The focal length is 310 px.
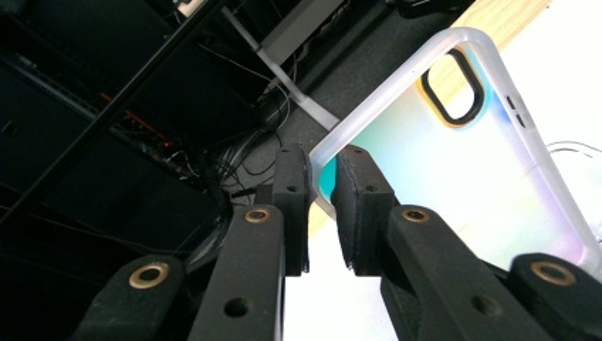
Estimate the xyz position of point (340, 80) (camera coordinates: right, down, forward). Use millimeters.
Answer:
(198, -453, 1543)

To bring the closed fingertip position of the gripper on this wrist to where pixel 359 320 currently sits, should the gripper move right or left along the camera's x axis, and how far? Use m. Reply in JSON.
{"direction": "right", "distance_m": 0.031}

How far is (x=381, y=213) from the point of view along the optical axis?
8.2cm

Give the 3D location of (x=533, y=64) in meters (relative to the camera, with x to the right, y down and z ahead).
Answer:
(0.178, -0.081, 0.234)

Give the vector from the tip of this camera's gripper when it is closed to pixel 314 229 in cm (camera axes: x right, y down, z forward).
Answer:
(0.3, 5.2, 17.3)

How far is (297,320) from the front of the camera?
23.8 centimetres

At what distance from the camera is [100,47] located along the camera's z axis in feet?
4.255

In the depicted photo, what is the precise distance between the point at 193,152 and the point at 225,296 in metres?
1.777

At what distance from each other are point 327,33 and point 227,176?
1056 millimetres

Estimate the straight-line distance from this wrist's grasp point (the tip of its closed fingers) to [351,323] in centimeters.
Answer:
14.6

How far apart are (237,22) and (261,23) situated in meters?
0.214

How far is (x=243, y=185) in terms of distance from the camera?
5.045 feet

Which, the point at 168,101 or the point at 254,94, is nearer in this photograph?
the point at 168,101

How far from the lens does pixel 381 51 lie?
4.813 ft

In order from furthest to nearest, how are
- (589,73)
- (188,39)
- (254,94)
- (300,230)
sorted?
(254,94) > (188,39) > (589,73) > (300,230)

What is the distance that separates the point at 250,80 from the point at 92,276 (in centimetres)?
113.6

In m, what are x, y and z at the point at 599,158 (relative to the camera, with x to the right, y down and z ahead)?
(0.172, -0.007, 0.176)

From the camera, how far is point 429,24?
1349mm

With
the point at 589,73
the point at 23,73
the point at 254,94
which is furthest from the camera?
the point at 254,94

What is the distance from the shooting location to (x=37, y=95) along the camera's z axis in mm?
984

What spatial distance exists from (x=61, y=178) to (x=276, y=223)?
3.184ft

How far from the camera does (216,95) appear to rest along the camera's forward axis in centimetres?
146.2

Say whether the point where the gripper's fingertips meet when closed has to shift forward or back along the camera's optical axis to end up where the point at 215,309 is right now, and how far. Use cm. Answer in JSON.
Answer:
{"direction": "back", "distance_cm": 6.2}

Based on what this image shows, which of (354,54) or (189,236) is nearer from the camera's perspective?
(189,236)

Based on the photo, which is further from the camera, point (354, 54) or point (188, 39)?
point (354, 54)

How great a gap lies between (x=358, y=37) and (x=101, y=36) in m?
1.216

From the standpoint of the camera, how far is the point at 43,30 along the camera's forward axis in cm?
124.4
